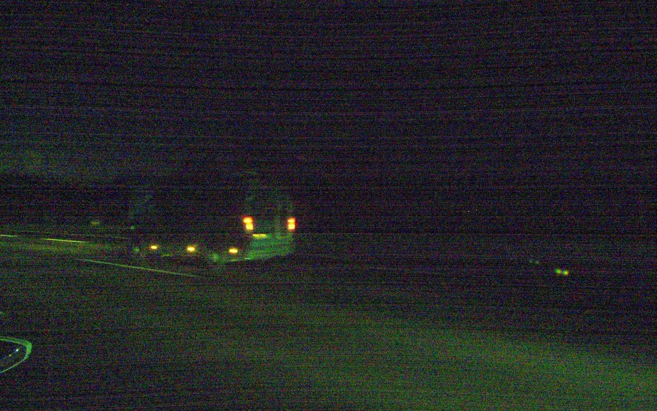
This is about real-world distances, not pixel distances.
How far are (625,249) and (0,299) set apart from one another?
1534 centimetres

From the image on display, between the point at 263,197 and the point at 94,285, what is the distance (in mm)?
4148

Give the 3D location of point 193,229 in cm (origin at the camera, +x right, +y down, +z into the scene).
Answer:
(-402, 51, 994)

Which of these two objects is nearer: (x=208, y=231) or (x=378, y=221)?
(x=208, y=231)

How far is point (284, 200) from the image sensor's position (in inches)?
333

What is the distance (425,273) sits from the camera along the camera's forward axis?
899 centimetres

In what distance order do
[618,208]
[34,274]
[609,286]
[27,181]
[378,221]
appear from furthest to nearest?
[27,181], [378,221], [618,208], [34,274], [609,286]

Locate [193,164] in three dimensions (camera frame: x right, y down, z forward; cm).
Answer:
(-1325, -446, 3288)

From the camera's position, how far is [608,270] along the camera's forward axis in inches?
390

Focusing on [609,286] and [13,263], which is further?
[13,263]

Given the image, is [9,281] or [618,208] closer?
[9,281]

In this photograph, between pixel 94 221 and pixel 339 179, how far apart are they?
28.4 meters

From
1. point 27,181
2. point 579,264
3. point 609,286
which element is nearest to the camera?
point 609,286

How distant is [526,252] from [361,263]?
228 inches

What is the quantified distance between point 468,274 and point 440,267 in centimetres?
123

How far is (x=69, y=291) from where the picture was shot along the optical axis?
6777 mm

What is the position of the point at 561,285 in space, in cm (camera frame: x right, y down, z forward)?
(530, 161, 767)

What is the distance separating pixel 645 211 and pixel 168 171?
108ft

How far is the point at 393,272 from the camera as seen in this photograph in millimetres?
9335

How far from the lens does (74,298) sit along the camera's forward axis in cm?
618

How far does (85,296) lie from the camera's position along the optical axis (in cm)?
629

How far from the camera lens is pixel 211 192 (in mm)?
9656

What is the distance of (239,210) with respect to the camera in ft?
29.5
